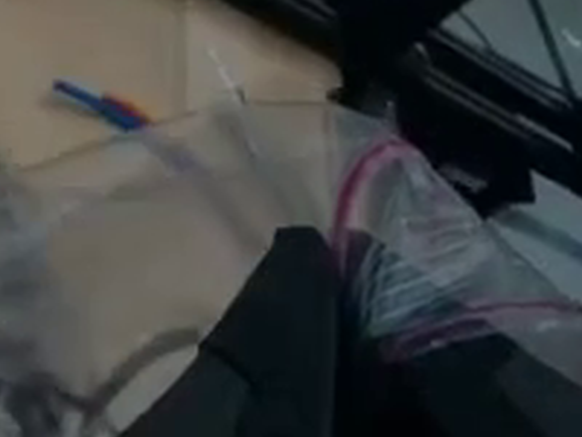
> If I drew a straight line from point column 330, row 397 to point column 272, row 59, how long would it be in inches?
Just about 18.5 inches.
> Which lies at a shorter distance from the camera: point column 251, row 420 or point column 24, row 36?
It looks like point column 251, row 420 is nearer.
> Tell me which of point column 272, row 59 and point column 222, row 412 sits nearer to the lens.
The nearer one is point column 222, row 412.
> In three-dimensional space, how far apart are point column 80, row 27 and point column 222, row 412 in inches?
Around 15.4 inches, point to point.
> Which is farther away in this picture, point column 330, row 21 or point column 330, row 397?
Point column 330, row 21 is further away.
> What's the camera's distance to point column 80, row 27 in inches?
Depth: 17.0 inches.
